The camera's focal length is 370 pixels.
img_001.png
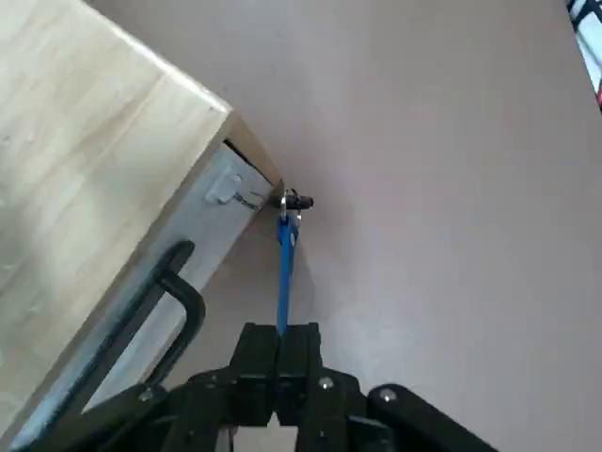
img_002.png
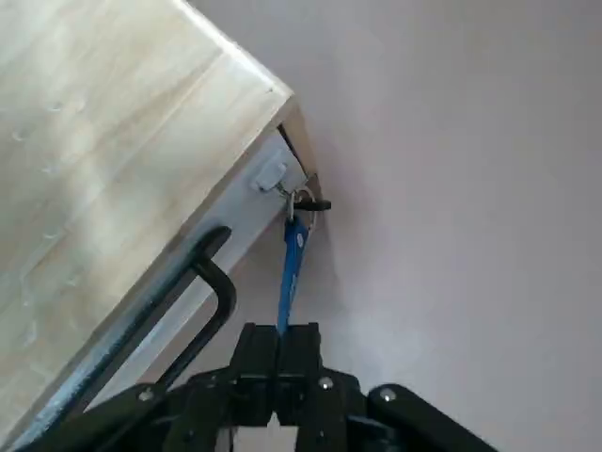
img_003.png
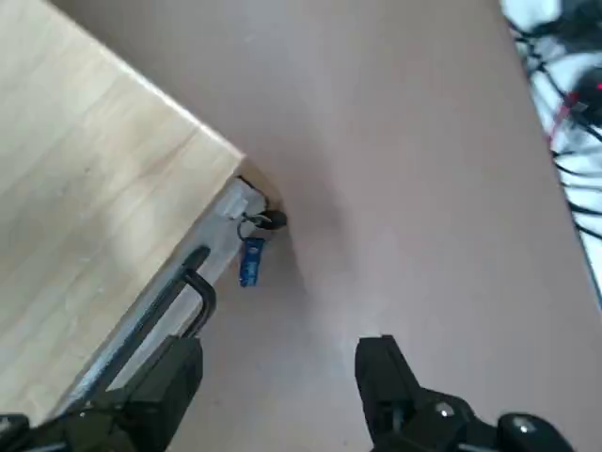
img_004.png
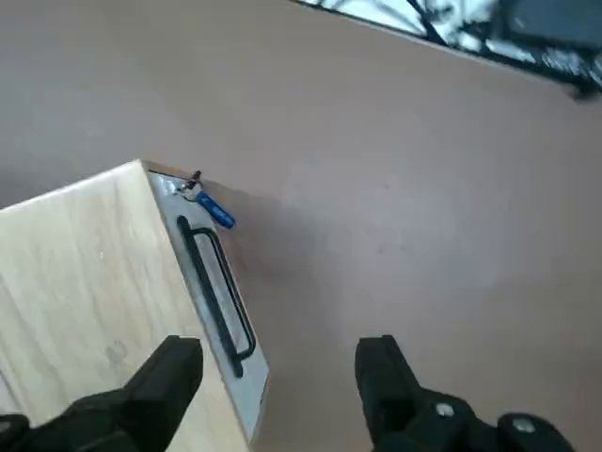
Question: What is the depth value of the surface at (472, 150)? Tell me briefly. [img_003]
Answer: 0.414 meters.

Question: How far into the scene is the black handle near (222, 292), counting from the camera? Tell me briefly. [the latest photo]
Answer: Estimated at 0.476 meters.

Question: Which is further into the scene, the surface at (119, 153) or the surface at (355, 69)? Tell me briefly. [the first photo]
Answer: Probably the surface at (355, 69).

